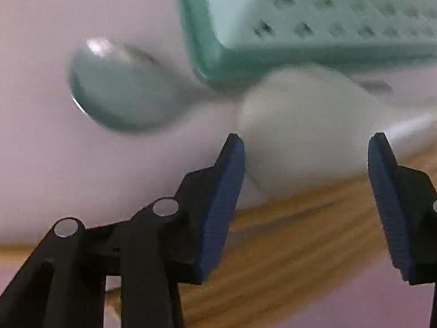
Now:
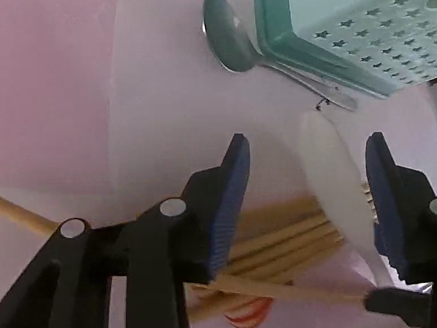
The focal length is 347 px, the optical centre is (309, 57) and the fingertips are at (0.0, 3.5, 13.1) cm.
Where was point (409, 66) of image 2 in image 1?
out of view
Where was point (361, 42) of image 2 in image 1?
[336, 14]
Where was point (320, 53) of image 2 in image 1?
[293, 52]
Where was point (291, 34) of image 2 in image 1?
[222, 46]
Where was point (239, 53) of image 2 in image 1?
[152, 104]
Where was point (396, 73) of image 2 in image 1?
[431, 31]
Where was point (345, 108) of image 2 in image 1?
[375, 94]
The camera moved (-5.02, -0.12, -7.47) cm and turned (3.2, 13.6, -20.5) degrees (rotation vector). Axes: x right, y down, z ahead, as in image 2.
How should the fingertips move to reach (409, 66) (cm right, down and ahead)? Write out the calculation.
Match in image 1: out of view, so can't triangulate
Depth by eye ≈ 26.5 cm
Right of the camera ≈ 7.8 cm
Down from the camera ≈ 0.7 cm
From the fingertips = (right, down, depth) − fingertips = (7.8, 0.7, 26.5) − (0.0, 3.5, 13.1) = (7.8, -2.8, 13.4) cm
Is that point where the fingertips would close? no
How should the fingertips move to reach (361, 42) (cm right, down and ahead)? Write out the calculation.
Match in image 1: (336, 14)
Lens distortion: small
Without the rotation = (336, 14) rotated by (-3.2, -13.6, 20.5) degrees = (265, 31)
Disparity in x = 265 − 361 = -96 px
Pixels from centre = 265 − 309 = -44 px
Depth = (focal length × move right − pixels from centre × move ahead) / disparity = (347 × (-5.02) − (-44) × (-7.47)) / (-96) = (-1741.94 − 328.68) / (-96) = -2070.62 / (-96) = 21.6 cm
Right of the camera = (x − centre x) × depth / focal length = (361 − 309) × 21.6 / 347 = 3.2 cm
Down from the camera = (y − centre y) × depth / focal length = (42 − 57) × 21.6 / 347 = -0.9 cm
From the fingertips = (right, down, depth) − fingertips = (3.2, -0.9, 21.6) − (0.0, 3.5, 13.1) = (3.2, -4.4, 8.5) cm
Is that point where the fingertips would close? no
